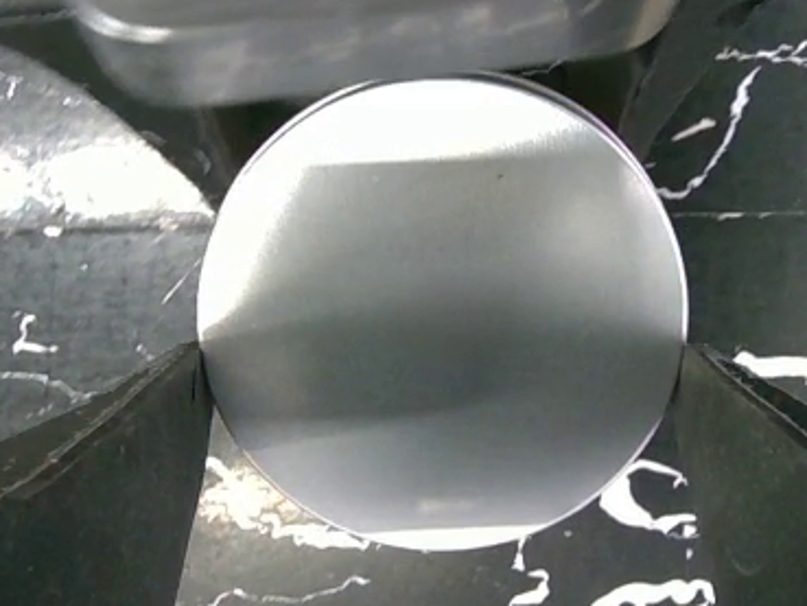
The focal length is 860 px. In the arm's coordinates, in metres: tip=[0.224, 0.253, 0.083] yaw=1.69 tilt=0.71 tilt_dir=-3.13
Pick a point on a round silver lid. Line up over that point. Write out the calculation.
Round silver lid: at (440, 311)
Spot straight below the gripper: (442, 365)
Gap right in the picture ≈ -0.001 m
Gap up in the picture ≈ 0.011 m
Picture right, in the arm's axes = (cos(yaw), sin(yaw)) = (cos(1.69), sin(1.69)) = (-0.119, 0.993)
Picture up, in the arm's axes = (-sin(yaw), cos(yaw)) = (-0.993, -0.119)
Move = gap right × picture right + gap up × picture up = -0.001 × (-0.119, 0.993) + 0.011 × (-0.993, -0.119) = (-0.011, -0.002) m
Target = tip + move = (0.224, 0.253) + (-0.011, -0.002) = (0.213, 0.251) m
Distance to move = √((-0.011)² + (-0.002)²) = 0.011 m
Lined up before moving (within 0.02 m)? 0.011 < 0.02, so yes
